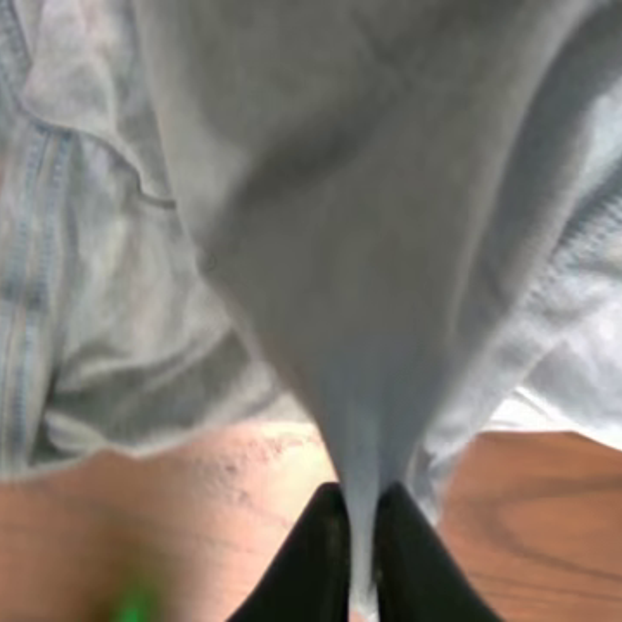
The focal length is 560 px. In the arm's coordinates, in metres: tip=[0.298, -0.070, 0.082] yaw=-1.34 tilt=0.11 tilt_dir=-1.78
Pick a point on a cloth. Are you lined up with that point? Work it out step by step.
Cloth: pixel (344, 201)
Where the gripper would land: (331, 288)
Error right in the picture ≈ 0.004 m
Error up in the picture ≈ 0.025 m
Picture right, in the arm's axes = (cos(yaw), sin(yaw)) = (cos(-1.34), sin(-1.34)) = (0.229, -0.973)
Picture up, in the arm's axes = (-sin(yaw), cos(yaw)) = (0.973, 0.229)
Move = error right · picture right + error up · picture up = 0.004 · (0.229, -0.973) + 0.025 · (0.973, 0.229) = (0.025, 0.002) m
New position = tip + move = (0.298, -0.070) + (0.025, 0.002) = (0.323, -0.068) m
Distance to move = √(0.025² + 0.002²) = 0.025 m
Lined up (within 0.02 m)? 0.025 ≥ 0.02, so no
